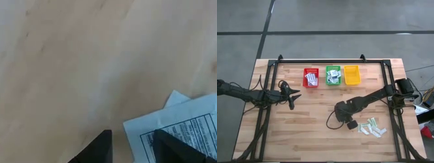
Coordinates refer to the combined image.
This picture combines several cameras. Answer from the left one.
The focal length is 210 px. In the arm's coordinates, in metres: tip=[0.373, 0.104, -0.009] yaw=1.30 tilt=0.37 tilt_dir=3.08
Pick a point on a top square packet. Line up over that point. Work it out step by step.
Top square packet: at (140, 151)
Spot straight below the gripper: (139, 142)
Error right in the image ≈ 0.000 m
Error up in the image ≈ -0.004 m
Image right, in the arm's axes = (cos(yaw), sin(yaw)) = (cos(1.30), sin(1.30)) = (0.267, 0.964)
Image up, in the arm's axes = (-sin(yaw), cos(yaw)) = (-0.964, 0.267)
Move = error right × image right + error up × image up = 0.000 × (0.267, 0.964) + (-0.004) × (-0.964, 0.267) = (0.004, -0.001) m
Target = tip + move = (0.373, 0.104) + (0.004, -0.001) = (0.377, 0.103) m
Distance to move = √(0.004² + (-0.001)²) = 0.004 m
Lined up to begin with (within 0.02 m)? 0.004 < 0.02, so yes
